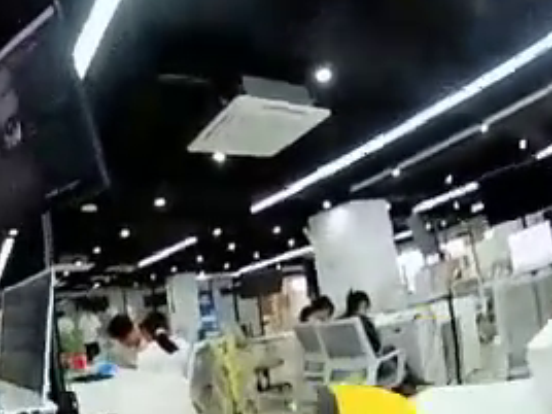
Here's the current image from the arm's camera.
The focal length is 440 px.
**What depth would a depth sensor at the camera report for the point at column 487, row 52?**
3.56 m

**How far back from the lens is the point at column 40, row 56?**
0.67 m

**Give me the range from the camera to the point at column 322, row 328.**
3.22 m

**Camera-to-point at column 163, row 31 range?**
2.59 m

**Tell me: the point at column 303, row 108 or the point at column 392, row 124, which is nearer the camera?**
The point at column 303, row 108

